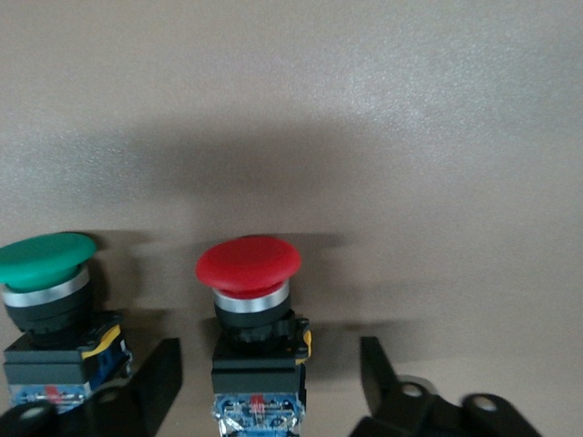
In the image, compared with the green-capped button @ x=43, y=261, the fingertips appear lower.
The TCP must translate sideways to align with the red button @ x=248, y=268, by 6 mm left.
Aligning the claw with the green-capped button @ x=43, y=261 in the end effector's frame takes 87 mm left and 46 mm up.
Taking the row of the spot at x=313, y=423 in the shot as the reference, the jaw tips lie above it.
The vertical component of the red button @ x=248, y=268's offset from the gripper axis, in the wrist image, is 45 mm up.
